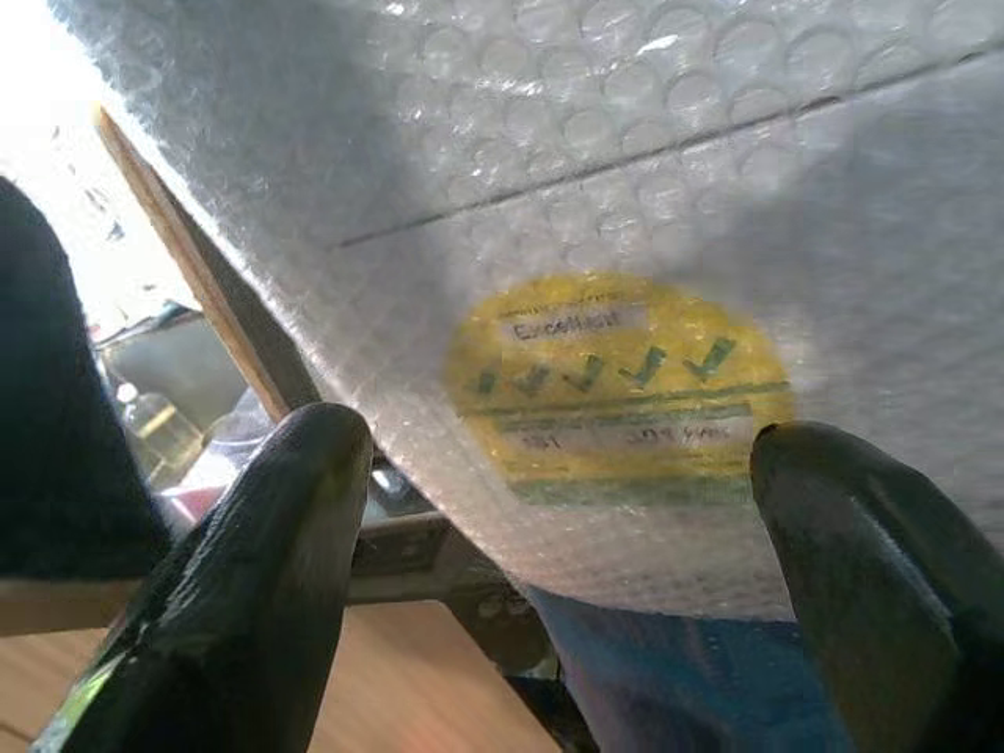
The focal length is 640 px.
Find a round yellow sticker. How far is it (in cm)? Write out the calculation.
Position in the image: (620, 392)
Endpoints: (448, 391), (788, 381)
Span in the image = sqrt((788 - 448)^2 + (391 - 381)^2) = 340 px
Physical span ≈ 8.0 cm
Distance = focal length * physical span / span in the image = 640 * 8.0 / 340 = 15.1 cm
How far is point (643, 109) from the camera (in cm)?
10.2
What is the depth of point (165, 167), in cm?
13.7
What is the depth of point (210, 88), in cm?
12.1
